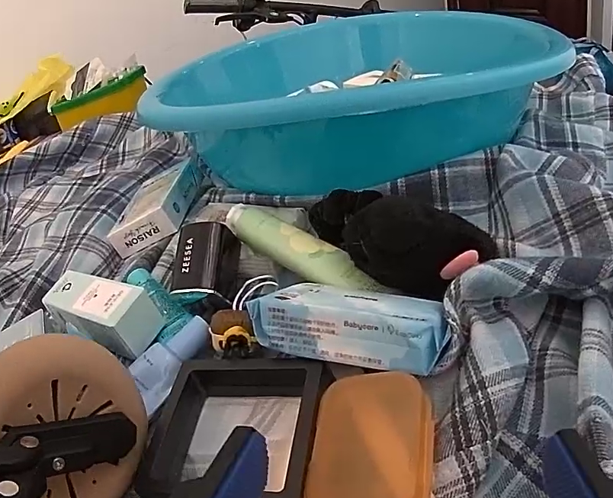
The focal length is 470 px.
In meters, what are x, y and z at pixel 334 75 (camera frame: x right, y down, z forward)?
(0.024, -0.192, 0.495)

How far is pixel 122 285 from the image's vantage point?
0.775ft

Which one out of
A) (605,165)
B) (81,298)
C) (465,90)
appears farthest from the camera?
(605,165)

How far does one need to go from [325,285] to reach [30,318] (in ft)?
0.653

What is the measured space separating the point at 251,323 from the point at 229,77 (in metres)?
0.322

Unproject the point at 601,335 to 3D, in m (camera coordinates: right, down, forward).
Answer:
(0.114, 0.032, 0.153)

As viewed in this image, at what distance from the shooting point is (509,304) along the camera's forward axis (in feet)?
0.616

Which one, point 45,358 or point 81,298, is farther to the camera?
point 81,298

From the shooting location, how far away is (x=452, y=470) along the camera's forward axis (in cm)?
14.3

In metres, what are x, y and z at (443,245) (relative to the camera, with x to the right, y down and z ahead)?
(0.060, -0.002, 0.202)

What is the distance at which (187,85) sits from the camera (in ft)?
1.347

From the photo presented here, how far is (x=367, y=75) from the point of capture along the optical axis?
0.445 m

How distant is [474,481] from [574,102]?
1.253ft

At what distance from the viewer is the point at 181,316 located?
25.4 cm

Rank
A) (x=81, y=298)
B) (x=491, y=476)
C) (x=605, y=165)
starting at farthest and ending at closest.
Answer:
(x=605, y=165) → (x=81, y=298) → (x=491, y=476)

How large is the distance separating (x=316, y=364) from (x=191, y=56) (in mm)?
1207

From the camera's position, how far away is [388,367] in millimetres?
174

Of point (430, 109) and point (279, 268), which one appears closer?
point (430, 109)

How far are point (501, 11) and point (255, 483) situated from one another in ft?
13.923

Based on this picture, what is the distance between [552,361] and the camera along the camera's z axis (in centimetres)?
16.8

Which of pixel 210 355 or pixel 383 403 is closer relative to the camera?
pixel 383 403

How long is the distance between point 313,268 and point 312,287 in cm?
2.4

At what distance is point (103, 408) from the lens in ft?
0.535
